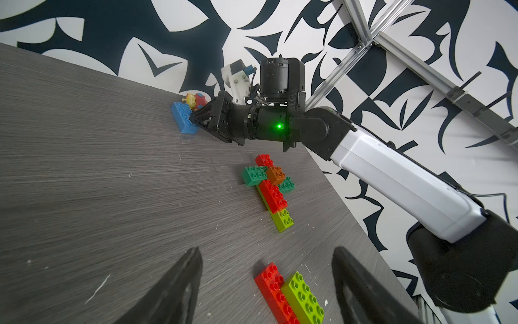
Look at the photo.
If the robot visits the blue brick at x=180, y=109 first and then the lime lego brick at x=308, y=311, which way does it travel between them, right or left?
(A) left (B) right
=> B
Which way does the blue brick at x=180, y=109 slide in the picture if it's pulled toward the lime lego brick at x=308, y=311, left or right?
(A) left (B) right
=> B
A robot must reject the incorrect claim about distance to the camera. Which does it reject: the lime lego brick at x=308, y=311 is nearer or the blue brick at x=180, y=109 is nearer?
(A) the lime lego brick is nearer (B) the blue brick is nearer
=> B
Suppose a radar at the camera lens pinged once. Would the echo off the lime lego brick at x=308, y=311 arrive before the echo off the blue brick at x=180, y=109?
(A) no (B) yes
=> B
